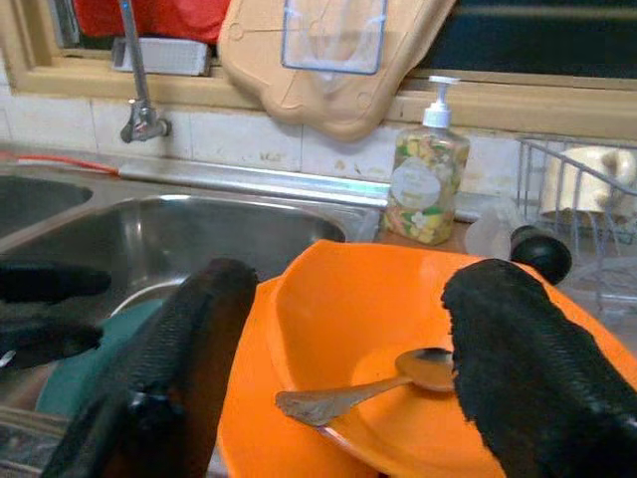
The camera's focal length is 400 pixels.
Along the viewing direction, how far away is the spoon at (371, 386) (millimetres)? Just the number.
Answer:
196
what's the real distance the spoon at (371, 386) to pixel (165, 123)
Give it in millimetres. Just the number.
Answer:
578
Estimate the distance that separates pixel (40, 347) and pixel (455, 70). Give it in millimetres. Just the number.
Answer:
581
